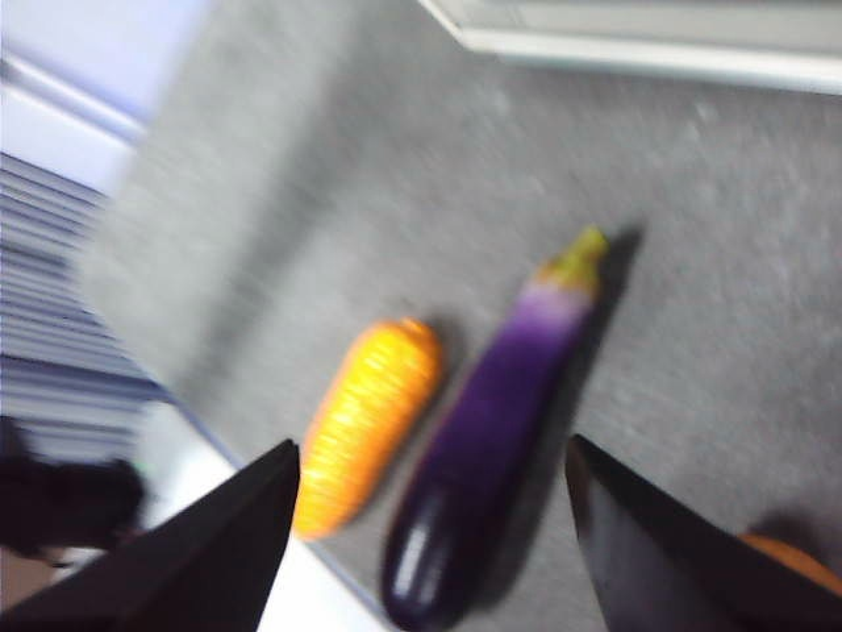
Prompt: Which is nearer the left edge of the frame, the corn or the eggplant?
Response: the corn

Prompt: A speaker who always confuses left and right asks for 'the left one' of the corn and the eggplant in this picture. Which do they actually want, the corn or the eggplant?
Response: the eggplant

